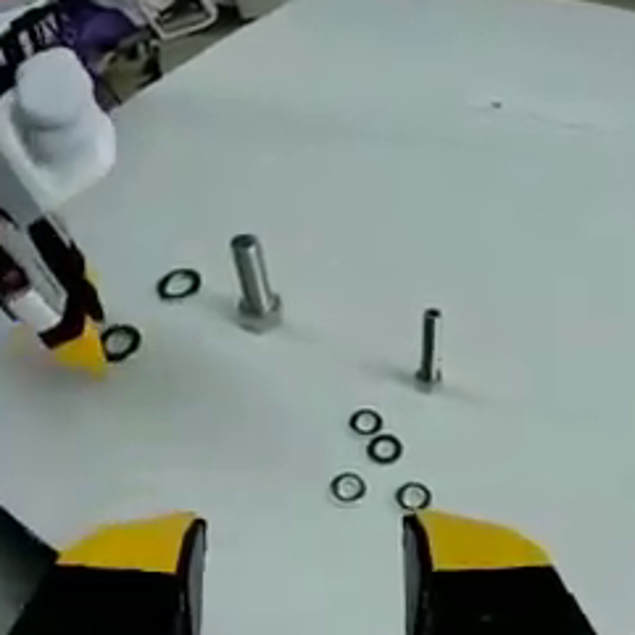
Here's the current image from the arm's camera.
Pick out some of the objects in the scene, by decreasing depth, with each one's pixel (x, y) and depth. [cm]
- black metal ring: [180, 283], 43.0 cm
- black metal ring: [119, 341], 39.0 cm
- metal bolt: [259, 309], 37.1 cm
- black metal ring: [349, 488], 28.1 cm

